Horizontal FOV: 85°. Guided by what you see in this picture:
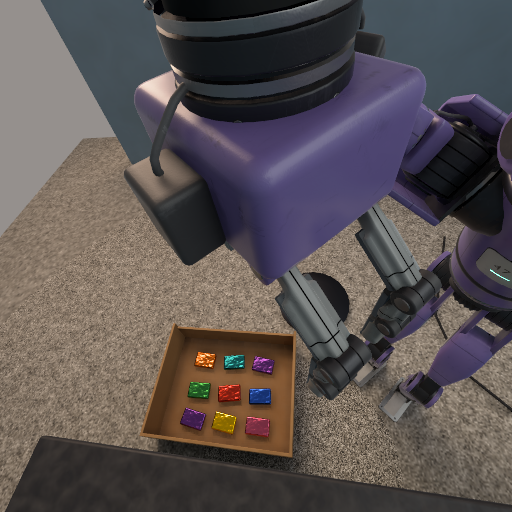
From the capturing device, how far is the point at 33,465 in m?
0.809

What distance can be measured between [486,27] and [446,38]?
0.721ft

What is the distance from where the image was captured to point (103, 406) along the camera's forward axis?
61.68 inches

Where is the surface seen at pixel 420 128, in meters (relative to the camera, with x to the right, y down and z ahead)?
(0.246, -0.190, 0.416)

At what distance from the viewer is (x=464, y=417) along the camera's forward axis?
1.339 m

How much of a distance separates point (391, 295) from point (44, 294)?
2.566m

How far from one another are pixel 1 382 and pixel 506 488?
2695mm

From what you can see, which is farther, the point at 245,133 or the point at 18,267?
the point at 18,267

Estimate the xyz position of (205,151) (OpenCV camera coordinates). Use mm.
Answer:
(-15, -32, 85)

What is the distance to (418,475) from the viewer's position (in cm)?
123.6

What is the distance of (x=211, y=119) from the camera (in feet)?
0.292

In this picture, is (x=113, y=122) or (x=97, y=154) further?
(x=97, y=154)

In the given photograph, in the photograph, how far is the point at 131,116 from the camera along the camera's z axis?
2540 mm

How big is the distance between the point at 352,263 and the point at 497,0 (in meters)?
1.781

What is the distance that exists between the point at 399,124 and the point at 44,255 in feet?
9.457

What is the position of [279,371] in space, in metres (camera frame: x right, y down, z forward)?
(0.131, 0.643, 1.551)

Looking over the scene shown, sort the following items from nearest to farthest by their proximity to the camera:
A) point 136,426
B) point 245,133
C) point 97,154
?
point 245,133 < point 136,426 < point 97,154

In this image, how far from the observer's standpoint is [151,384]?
1606 mm

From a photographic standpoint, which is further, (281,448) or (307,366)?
(307,366)

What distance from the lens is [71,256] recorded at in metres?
2.287

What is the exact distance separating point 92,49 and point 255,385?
8.783 ft

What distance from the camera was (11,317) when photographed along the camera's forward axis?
2000 mm

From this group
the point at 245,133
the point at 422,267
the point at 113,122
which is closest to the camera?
the point at 245,133
